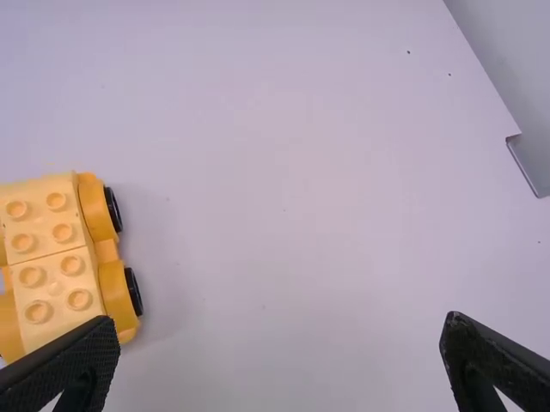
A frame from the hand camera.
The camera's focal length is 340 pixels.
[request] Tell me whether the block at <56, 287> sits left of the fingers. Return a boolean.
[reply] True
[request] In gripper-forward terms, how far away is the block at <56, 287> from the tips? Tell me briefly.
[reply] 4.7 cm from the fingertips.
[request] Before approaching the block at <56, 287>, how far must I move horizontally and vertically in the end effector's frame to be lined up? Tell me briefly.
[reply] You'd move 9.8 cm to the left and 2.2 cm down.
